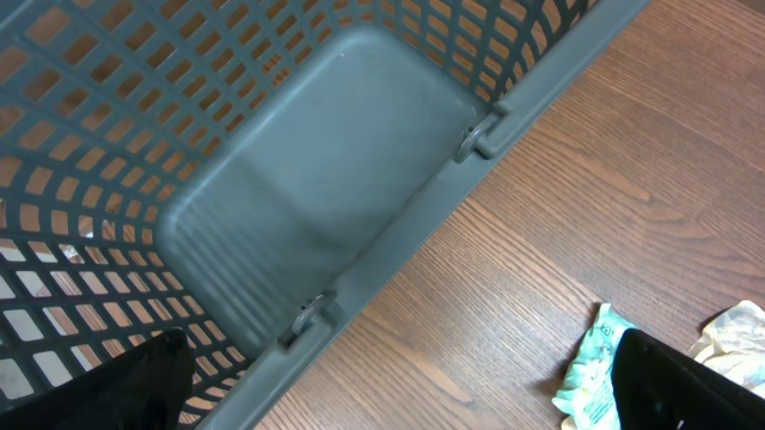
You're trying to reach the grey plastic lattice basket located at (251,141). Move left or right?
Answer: Left
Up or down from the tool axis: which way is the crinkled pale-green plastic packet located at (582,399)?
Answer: Down
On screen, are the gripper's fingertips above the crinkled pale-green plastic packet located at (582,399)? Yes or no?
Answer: Yes
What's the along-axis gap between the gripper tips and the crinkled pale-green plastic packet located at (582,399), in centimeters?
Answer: Around 16.6 centimeters
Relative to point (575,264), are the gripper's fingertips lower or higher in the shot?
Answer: Lower
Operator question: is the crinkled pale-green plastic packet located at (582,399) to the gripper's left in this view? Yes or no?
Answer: No
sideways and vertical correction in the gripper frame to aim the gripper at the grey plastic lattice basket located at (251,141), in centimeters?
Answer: Left by 15.5 centimeters, then down by 4.8 centimeters
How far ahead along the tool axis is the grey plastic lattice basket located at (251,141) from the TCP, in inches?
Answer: Around 14.6 inches
